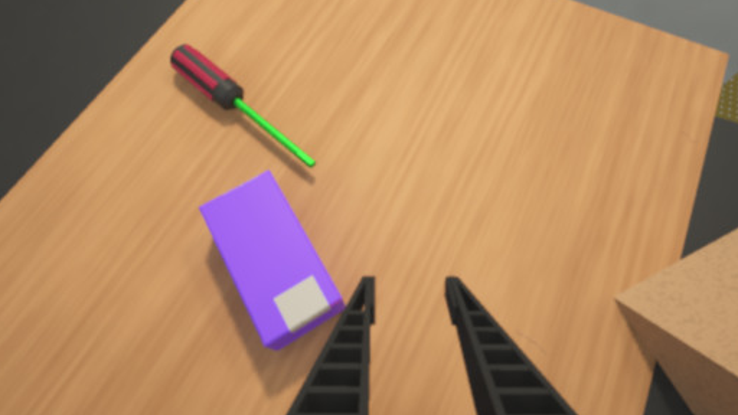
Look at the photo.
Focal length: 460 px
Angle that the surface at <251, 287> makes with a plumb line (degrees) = 90
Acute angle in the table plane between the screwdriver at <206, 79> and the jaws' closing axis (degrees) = 41
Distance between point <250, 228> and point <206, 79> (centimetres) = 9.2
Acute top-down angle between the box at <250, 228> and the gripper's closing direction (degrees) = 58
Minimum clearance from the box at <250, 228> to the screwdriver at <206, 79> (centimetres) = 1.6
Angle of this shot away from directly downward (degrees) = 20
